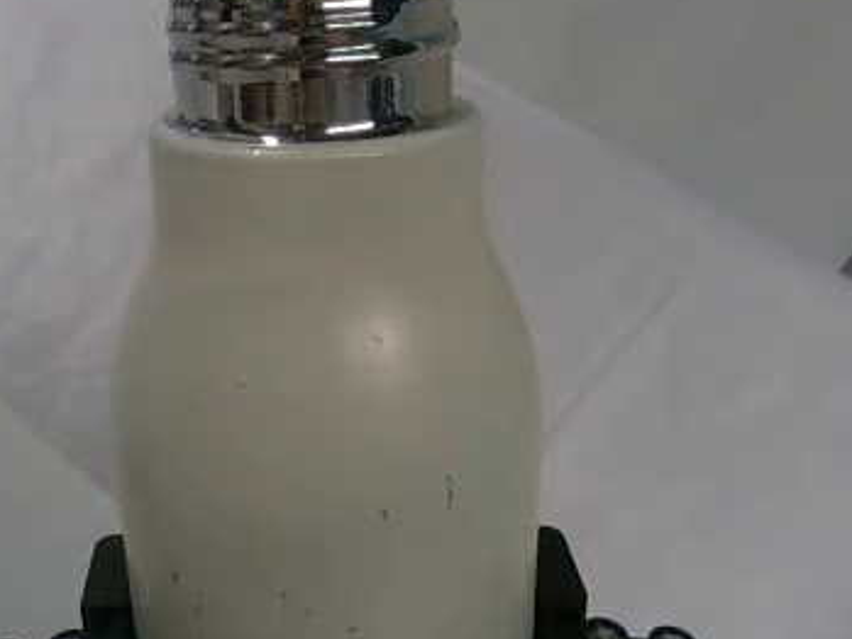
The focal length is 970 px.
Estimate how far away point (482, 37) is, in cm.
74.7
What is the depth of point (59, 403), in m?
0.655
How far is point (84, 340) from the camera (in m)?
0.645
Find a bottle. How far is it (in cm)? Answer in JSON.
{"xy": [325, 396], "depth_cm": 12.2}
